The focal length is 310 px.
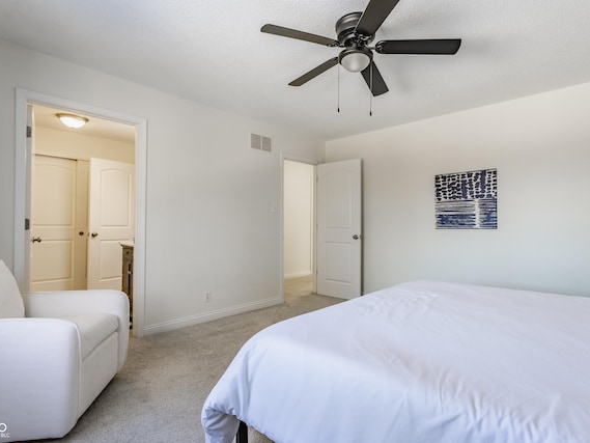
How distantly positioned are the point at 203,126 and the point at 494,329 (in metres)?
3.26

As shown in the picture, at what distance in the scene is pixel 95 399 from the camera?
1.94m

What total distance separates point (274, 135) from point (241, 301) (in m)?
2.19

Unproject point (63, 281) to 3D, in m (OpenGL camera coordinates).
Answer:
(-3.27, -0.85, -4.58)

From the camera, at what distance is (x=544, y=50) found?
2251 mm

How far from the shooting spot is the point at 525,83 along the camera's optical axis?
2807mm

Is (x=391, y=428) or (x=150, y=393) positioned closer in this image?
(x=391, y=428)

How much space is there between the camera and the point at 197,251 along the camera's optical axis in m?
3.45

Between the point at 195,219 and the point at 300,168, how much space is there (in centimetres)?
350

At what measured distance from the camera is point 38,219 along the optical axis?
14.4ft

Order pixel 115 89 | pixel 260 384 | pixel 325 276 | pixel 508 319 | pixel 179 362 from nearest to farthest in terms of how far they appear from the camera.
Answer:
1. pixel 260 384
2. pixel 508 319
3. pixel 179 362
4. pixel 115 89
5. pixel 325 276

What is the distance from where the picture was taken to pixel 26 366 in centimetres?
153

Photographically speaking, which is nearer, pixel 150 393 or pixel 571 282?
pixel 150 393

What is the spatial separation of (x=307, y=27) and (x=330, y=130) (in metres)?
2.32

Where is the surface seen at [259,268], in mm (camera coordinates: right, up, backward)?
(-446, -598, -4033)

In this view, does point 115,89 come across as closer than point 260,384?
No

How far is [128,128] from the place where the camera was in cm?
427

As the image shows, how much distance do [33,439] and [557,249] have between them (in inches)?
163

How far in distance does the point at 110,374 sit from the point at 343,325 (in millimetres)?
1603

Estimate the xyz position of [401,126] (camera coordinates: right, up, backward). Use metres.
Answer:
(1.42, 1.26, -4.07)

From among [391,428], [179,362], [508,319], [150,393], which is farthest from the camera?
[179,362]

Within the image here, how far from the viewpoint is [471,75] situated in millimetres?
2671

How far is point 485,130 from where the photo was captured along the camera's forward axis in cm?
338
